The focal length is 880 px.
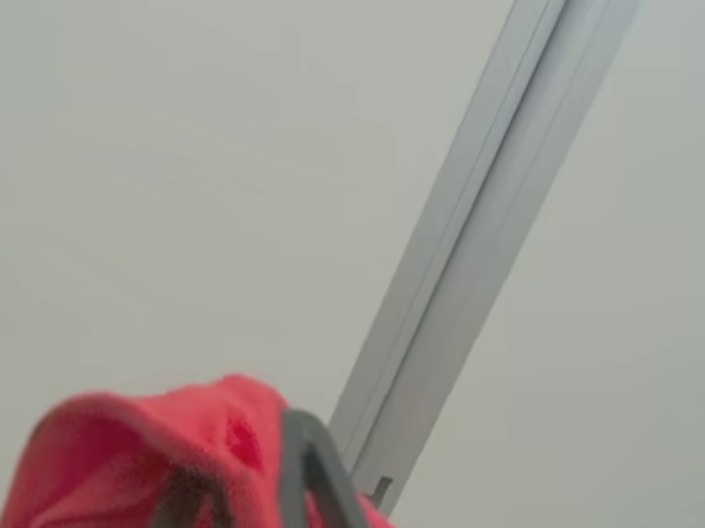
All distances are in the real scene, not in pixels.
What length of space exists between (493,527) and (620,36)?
12.09 inches

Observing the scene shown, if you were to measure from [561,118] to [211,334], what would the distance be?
0.23m

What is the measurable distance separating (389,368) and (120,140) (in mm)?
202

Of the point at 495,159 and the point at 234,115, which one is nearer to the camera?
the point at 234,115

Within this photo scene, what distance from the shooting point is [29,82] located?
0.43 meters

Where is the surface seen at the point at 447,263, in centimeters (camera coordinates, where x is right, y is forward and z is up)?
(5.4, 51.9, -0.1)

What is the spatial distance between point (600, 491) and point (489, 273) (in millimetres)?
177

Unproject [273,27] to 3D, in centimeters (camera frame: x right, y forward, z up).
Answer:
(-4.1, 46.5, 12.0)

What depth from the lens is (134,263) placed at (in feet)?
1.52

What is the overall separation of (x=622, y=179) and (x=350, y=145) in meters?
0.17

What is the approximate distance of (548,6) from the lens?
0.51 m

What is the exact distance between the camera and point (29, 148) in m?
0.44

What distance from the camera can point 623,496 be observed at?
58.9 cm

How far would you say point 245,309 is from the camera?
1.596ft

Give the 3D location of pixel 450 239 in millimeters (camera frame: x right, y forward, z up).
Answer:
(56, 518, 12)

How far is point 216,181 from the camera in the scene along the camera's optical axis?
0.47 metres

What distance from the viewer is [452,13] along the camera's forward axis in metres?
0.49

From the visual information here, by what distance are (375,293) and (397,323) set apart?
0.02 meters

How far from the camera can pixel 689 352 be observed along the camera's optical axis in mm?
580
